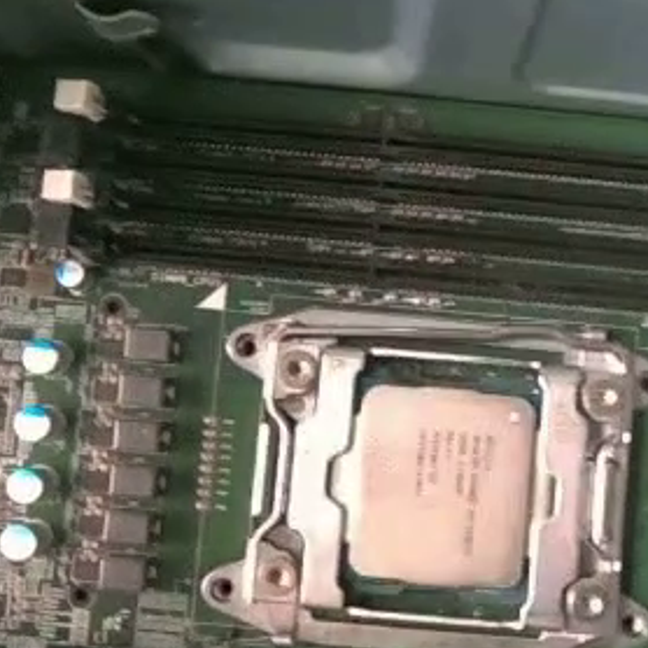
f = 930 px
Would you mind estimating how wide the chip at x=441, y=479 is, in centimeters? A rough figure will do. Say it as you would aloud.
Four centimetres
